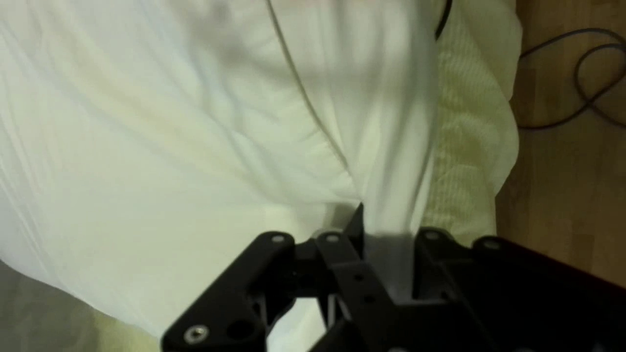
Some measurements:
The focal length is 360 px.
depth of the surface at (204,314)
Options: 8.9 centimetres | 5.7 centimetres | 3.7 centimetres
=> 8.9 centimetres
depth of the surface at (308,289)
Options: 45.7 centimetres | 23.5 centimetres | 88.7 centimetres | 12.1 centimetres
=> 12.1 centimetres
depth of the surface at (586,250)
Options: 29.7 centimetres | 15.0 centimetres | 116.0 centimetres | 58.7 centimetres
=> 116.0 centimetres
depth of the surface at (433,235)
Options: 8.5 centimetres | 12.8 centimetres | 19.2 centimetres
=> 12.8 centimetres
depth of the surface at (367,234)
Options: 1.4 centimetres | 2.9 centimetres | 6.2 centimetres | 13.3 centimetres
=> 13.3 centimetres
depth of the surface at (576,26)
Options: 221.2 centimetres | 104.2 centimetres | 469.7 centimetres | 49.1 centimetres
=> 104.2 centimetres
